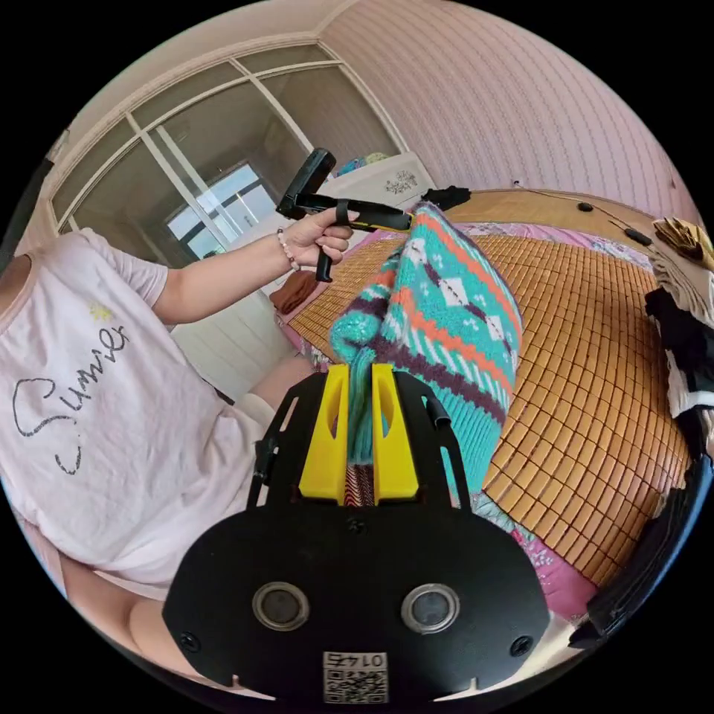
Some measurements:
Between the surface at (361, 175) and the surface at (529, 466), the distance is 2.02 m.
Of the surface at (523, 494) and the surface at (268, 230), the lower depth value goes to the surface at (523, 494).
The z-distance from the camera to the surface at (195, 343) is 1.32 m.
Along the camera's viewing axis, the surface at (216, 378) is 1.50 m out.
The picture puts the surface at (431, 183) at a depth of 1.54 m.
Straight-line distance, the surface at (523, 494) to the surface at (195, 343): 1.89 m.
The surface at (361, 175) has a depth from the camera of 1.30 m.
